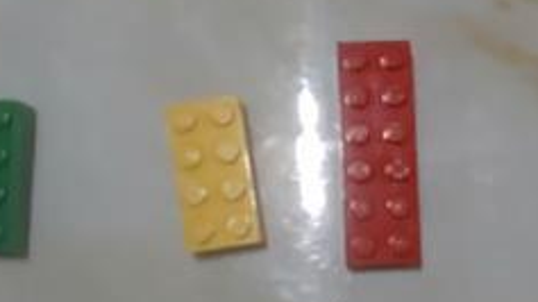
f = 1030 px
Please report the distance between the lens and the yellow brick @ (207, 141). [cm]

22 cm

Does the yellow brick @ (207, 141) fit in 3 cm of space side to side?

yep

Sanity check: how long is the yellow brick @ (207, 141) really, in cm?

3 cm

